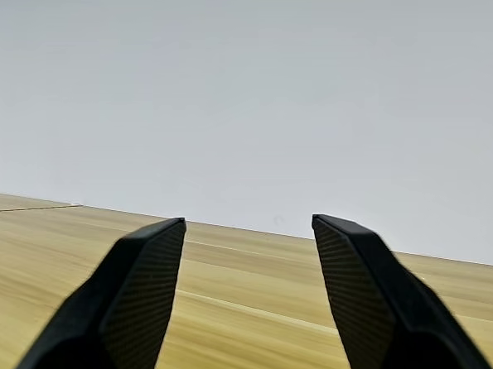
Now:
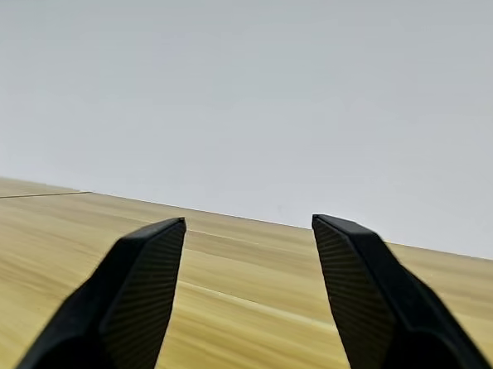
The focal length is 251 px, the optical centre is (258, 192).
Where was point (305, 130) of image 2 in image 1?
[299, 140]
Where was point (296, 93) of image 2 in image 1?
[289, 105]
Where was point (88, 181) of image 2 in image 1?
[81, 195]
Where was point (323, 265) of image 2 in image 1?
on the gripper
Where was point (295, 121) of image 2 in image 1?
[289, 131]
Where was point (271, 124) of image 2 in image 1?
[265, 135]
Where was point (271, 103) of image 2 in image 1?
[265, 115]
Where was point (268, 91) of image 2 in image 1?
[262, 103]
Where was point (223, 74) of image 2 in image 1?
[218, 87]
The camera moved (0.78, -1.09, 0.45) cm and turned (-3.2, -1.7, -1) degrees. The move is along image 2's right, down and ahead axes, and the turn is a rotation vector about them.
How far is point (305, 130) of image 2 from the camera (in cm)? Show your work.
Match in image 1: (299, 140)
Lens distortion: small
With the camera's turn undone = (299, 140) rotated by (3.2, 1.7, 1) degrees = (308, 126)
Shift in y = 126 - 130 = -4 px, too small to triangulate
Depth ≈ 54.8 cm
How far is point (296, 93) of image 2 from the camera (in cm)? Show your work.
Match in image 1: (289, 105)
Lens distortion: small
With the camera's turn undone = (289, 105) rotated by (3.2, 1.7, 1) degrees = (299, 89)
Shift in y = 89 - 93 = -4 px, too small to triangulate
Depth ≈ 54.0 cm
